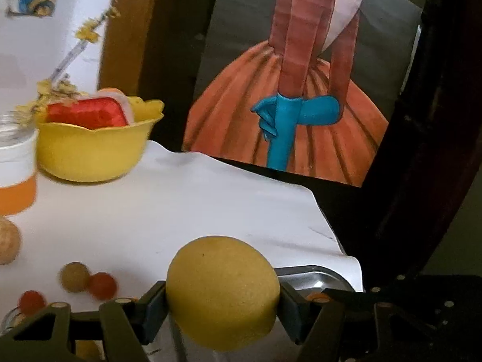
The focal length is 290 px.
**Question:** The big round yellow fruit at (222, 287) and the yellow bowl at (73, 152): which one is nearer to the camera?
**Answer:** The big round yellow fruit.

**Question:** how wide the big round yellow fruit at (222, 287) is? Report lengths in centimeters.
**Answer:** 5.2 centimeters.

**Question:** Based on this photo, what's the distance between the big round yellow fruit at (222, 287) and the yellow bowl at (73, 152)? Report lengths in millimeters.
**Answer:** 291 millimeters.

